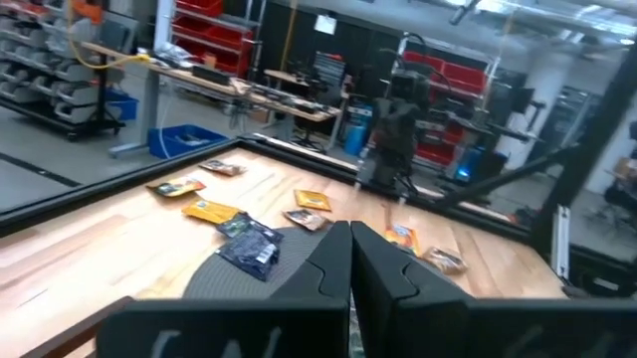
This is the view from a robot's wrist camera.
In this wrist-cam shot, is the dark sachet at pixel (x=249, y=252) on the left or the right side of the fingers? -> left
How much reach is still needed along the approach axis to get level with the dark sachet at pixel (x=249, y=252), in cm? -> 23.9
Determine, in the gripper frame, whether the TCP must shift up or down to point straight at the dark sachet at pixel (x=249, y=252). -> down
